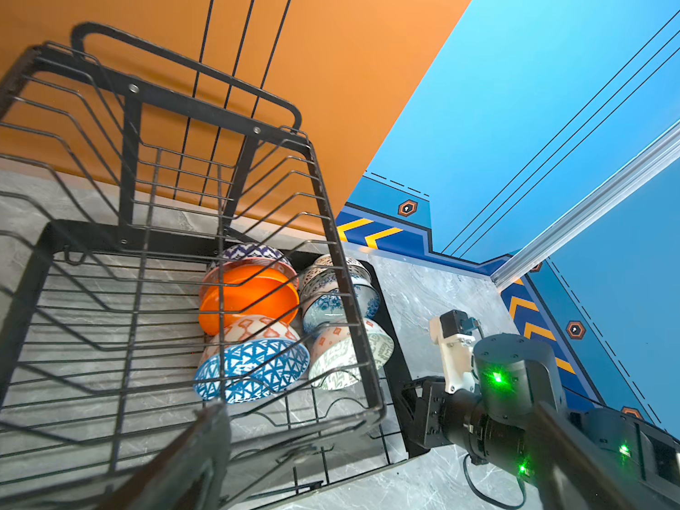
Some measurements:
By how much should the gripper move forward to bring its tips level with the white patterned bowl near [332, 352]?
roughly 21.0 centimeters
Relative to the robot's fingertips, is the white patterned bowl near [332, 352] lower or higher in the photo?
higher
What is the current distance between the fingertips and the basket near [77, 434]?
roughly 35.4 centimeters
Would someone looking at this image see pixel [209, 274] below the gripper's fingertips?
no
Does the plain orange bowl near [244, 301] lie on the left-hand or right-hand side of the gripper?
left
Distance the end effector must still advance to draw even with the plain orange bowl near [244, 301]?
roughly 20.7 centimeters
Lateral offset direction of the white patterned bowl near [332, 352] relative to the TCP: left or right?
left
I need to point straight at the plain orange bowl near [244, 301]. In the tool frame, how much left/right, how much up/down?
left 14.2 centimeters / down 10.7 centimeters
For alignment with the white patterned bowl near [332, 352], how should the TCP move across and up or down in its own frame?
left 5.4 centimeters / down 17.9 centimeters
